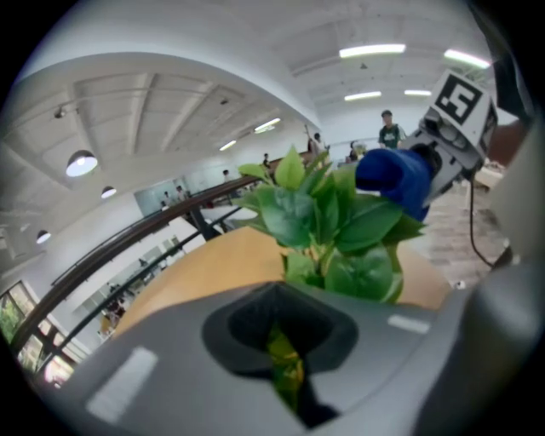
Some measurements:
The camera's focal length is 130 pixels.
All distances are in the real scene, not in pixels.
- Distance between the spot at 266,272 and the spot at 353,263 please
A rough figure will do.
- approximately 31 cm
- What is the distance between the camera and the spot at 262,274? A rough figure will do.
- approximately 36 cm
- how far between the spot at 223,112 and the spot at 262,274
A rough figure will do.
- approximately 423 cm
- Guess how far the spot at 173,153 is from the lens. A rough figure will do.
- approximately 367 cm
- What distance separates the spot at 171,251 from the camera? A rough figure will do.
- approximately 65 cm
- Estimate the real-world distance between the spot at 187,192 and the spot at 173,153. A rough figure will do.
- approximately 158 cm
- How far is the spot at 353,263 from where the picture was taken? A rough figure will do.
- approximately 9 cm
- Depth-wise, which is further back, the spot at 266,272 or the spot at 223,112?
- the spot at 223,112
